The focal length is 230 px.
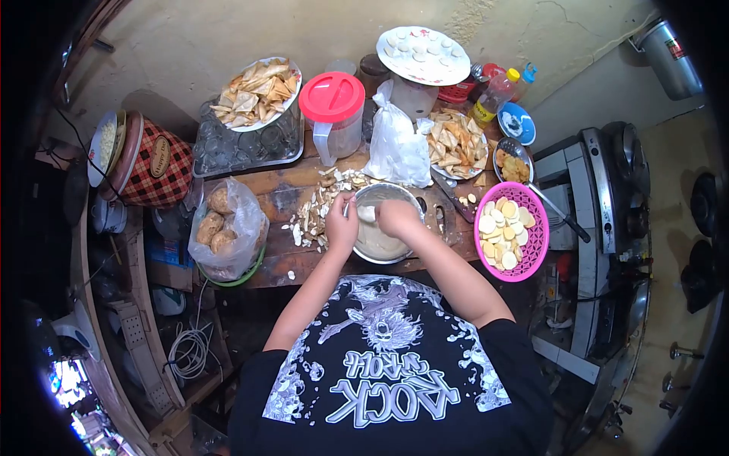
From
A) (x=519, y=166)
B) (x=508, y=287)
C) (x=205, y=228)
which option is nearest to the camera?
(x=205, y=228)

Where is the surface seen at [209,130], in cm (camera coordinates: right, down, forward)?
(-49.8, -30.0, 53.2)

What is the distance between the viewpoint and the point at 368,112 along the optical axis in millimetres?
580

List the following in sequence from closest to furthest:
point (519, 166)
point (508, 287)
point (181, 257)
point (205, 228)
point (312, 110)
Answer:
1. point (312, 110)
2. point (205, 228)
3. point (519, 166)
4. point (181, 257)
5. point (508, 287)

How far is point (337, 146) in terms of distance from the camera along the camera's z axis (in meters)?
0.565

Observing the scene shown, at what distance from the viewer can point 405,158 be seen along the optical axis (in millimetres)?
567

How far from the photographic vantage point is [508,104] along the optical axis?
60.5 cm

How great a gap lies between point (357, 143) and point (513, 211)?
0.489 metres

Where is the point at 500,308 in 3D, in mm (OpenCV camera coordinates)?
(208, 130, 329)

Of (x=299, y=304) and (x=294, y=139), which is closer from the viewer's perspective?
(x=299, y=304)

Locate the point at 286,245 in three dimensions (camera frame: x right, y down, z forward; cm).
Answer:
(-23.3, 4.4, 59.5)

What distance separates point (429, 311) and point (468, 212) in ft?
1.327

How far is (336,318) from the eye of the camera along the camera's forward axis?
288mm

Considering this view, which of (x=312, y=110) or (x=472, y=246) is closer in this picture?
(x=312, y=110)

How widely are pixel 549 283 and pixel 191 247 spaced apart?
6.984 ft

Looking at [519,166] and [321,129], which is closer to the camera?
[321,129]

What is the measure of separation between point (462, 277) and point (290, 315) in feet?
0.997

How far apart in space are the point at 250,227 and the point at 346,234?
20.6cm

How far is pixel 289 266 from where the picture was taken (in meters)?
0.590

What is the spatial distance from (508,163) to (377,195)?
385 mm

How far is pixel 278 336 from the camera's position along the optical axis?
33.8cm

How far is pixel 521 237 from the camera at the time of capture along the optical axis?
613 millimetres

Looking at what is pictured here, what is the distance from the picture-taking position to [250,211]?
46.0 cm
